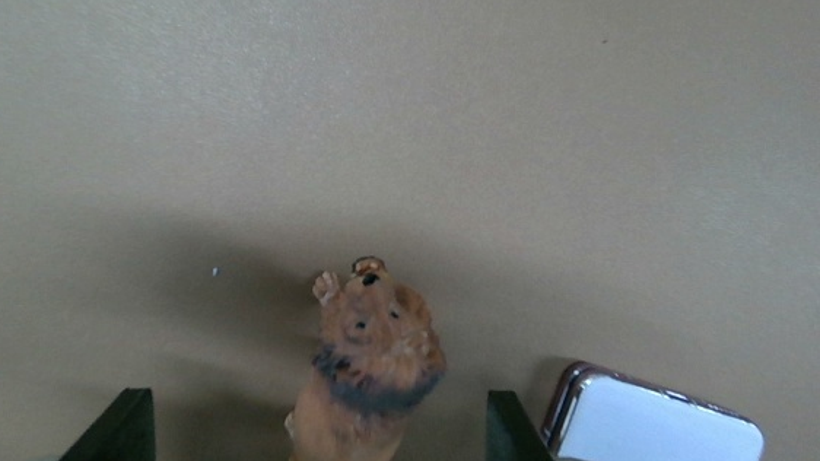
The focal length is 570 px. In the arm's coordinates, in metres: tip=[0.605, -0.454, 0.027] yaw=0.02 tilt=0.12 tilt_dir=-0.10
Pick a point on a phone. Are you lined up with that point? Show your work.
Phone: pixel (657, 450)
Where the gripper would land: (322, 403)
Gap right in the picture ≈ 0.124 m
Gap up in the picture ≈ -0.041 m
Picture right, in the arm's axes = (cos(yaw), sin(yaw)) = (cos(0.02), sin(0.02)) = (1.000, 0.020)
Picture up, in the arm's axes = (-sin(yaw), cos(yaw)) = (-0.020, 1.000)
Move = gap right × picture right + gap up × picture up = 0.124 × (1.000, 0.020) + (-0.041) × (-0.020, 1.000) = (0.125, -0.039) m
Target = tip + move = (0.605, -0.454) + (0.125, -0.039) = (0.730, -0.493) m
Distance to move = √(0.125² + (-0.039)²) = 0.131 m
Lined up (within 0.02 m)? 0.131 ≥ 0.02, so no
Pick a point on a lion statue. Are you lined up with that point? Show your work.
Lion statue: pixel (366, 396)
Where the gripper would land: (322, 403)
Gap right in the picture ≈ 0.009 m
Gap up in the picture ≈ 0.017 m
Picture right, in the arm's axes = (cos(yaw), sin(yaw)) = (cos(0.02), sin(0.02)) = (1.000, 0.020)
Picture up, in the arm's axes = (-sin(yaw), cos(yaw)) = (-0.020, 1.000)
Move = gap right × picture right + gap up × picture up = 0.009 × (1.000, 0.020) + 0.017 × (-0.020, 1.000) = (0.009, 0.017) m
Target = tip + move = (0.605, -0.454) + (0.009, 0.017) = (0.614, -0.437) m
Distance to move = √(0.009² + 0.017²) = 0.019 m
Lined up (within 0.02 m)? 0.019 < 0.02, so yes
